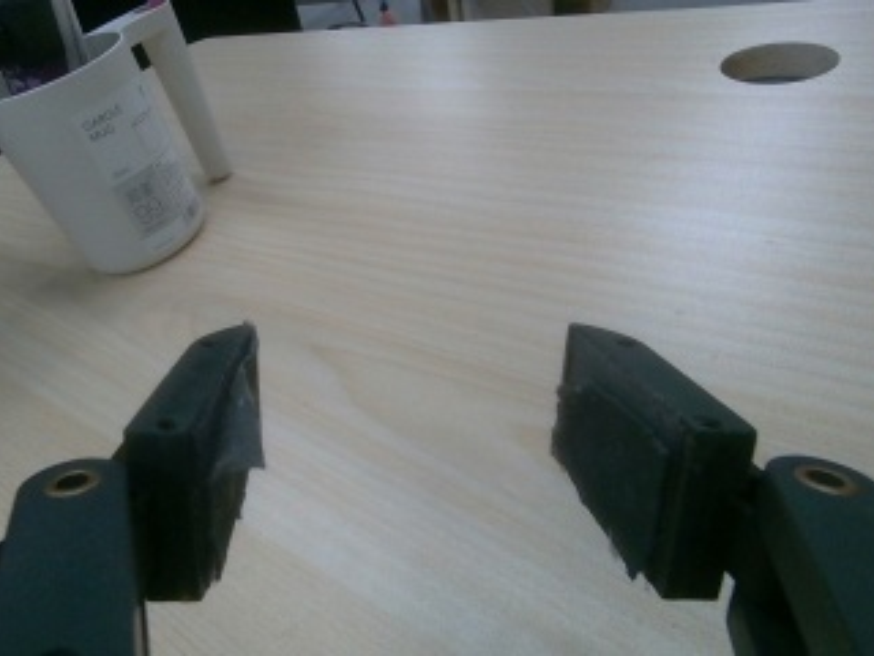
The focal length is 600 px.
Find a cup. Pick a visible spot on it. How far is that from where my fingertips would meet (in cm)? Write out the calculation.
Where the fingertips would meet: at (403, 362), depth ≈ 11.2 cm
Cup: at (77, 129), depth ≈ 25.0 cm
Forward = object depth - fingertip depth = 25.0 - 11.2 = 13.8 cm
Right of the fingertips ≈ -12.7 cm
Down from the fingertips ≈ -9.0 cm
Distance = sqrt(forward^2 + right^2 + down^2) = sqrt(13.8^2 + (-12.7)^2 + (-9.0)^2) = 20.8 cm
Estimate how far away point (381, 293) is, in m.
0.244
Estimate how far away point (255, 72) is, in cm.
49.7
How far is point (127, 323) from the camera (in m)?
0.275
